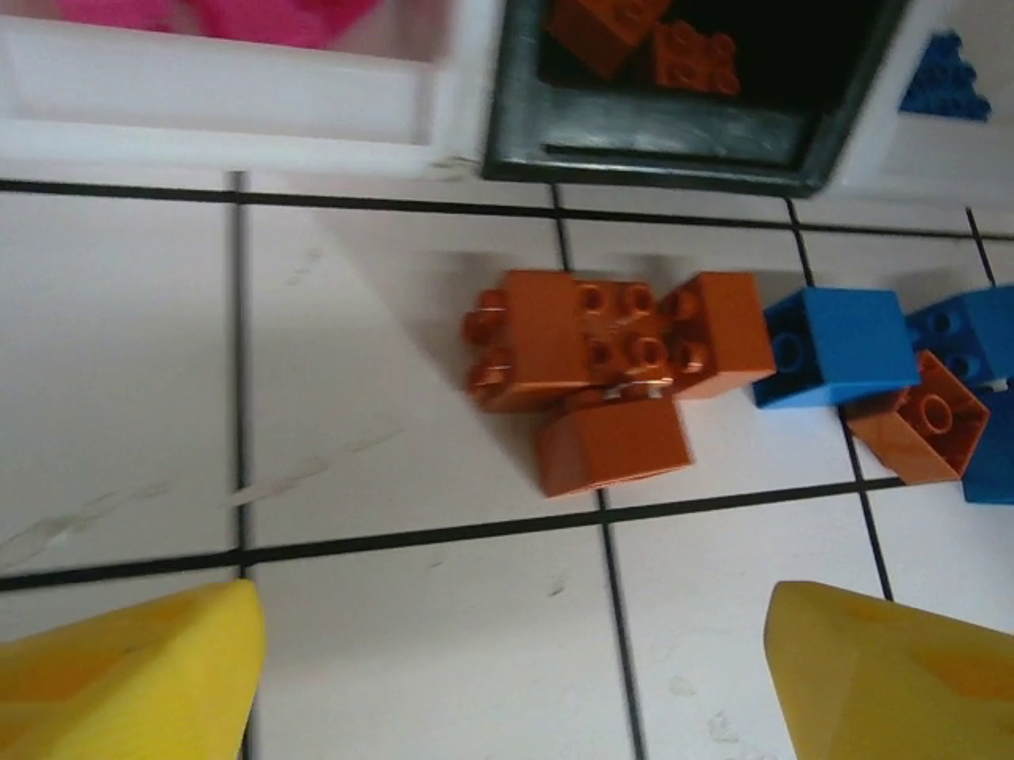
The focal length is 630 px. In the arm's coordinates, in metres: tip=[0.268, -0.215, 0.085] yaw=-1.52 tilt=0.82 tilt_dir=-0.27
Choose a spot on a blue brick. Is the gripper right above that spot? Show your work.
Blue brick: pixel (987, 478)
Spot straight below the gripper: (414, 598)
Offset right in the picture ≈ 0.200 m
Offset up in the picture ≈ 0.039 m
Picture right, in the arm's axes = (cos(yaw), sin(yaw)) = (cos(-1.52), sin(-1.52)) = (0.051, -0.999)
Picture up, in the arm's axes = (-sin(yaw), cos(yaw)) = (0.999, 0.051)
Move = offset right × picture right + offset up × picture up = 0.200 × (0.051, -0.999) + 0.039 × (0.999, 0.051) = (0.049, -0.198) m
Goal = tip + move = (0.268, -0.215) + (0.049, -0.198) = (0.317, -0.413) m
Length of the move = √(0.049² + (-0.198)²) = 0.204 m
Lined up (within 0.02 m)? 0.204 ≥ 0.02, so no
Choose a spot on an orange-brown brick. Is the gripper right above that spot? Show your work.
Orange-brown brick: pixel (599, 30)
Spot straight below the gripper: (414, 598)
Offset right in the picture ≈ 0.050 m
Offset up in the picture ≈ 0.183 m
Picture right, in the arm's axes = (cos(yaw), sin(yaw)) = (cos(-1.52), sin(-1.52)) = (0.051, -0.999)
Picture up, in the arm's axes = (-sin(yaw), cos(yaw)) = (0.999, 0.051)
Move = offset right × picture right + offset up × picture up = 0.050 × (0.051, -0.999) + 0.183 × (0.999, 0.051) = (0.185, -0.041) m
Goal = tip + move = (0.268, -0.215) + (0.185, -0.041) = (0.453, -0.256) m
Length of the move = √(0.185² + (-0.041)²) = 0.189 m
Lined up (within 0.02 m)? 0.189 ≥ 0.02, so no
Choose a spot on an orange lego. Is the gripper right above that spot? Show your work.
Orange lego: pixel (924, 428)
Spot straight below the gripper: (414, 598)
Offset right in the picture ≈ 0.163 m
Offset up in the picture ≈ 0.053 m
Picture right, in the arm's axes = (cos(yaw), sin(yaw)) = (cos(-1.52), sin(-1.52)) = (0.051, -0.999)
Picture up, in the arm's axes = (-sin(yaw), cos(yaw)) = (0.999, 0.051)
Move = offset right × picture right + offset up × picture up = 0.163 × (0.051, -0.999) + 0.053 × (0.999, 0.051) = (0.061, -0.160) m
Goal = tip + move = (0.268, -0.215) + (0.061, -0.160) = (0.329, -0.375) m
Length of the move = √(0.061² + (-0.160)²) = 0.171 m
Lined up (within 0.02 m)? 0.171 ≥ 0.02, so no
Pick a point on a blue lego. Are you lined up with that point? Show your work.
Blue lego: pixel (967, 328)
Spot straight below the gripper: (414, 598)
Offset right in the picture ≈ 0.180 m
Offset up in the picture ≈ 0.087 m
Picture right, in the arm's axes = (cos(yaw), sin(yaw)) = (cos(-1.52), sin(-1.52)) = (0.051, -0.999)
Picture up, in the arm's axes = (-sin(yaw), cos(yaw)) = (0.999, 0.051)
Move = offset right × picture right + offset up × picture up = 0.180 × (0.051, -0.999) + 0.087 × (0.999, 0.051) = (0.096, -0.175) m
Goal = tip + move = (0.268, -0.215) + (0.096, -0.175) = (0.364, -0.390) m
Length of the move = √(0.096² + (-0.175)²) = 0.200 m
Lined up (within 0.02 m)? 0.200 ≥ 0.02, so no
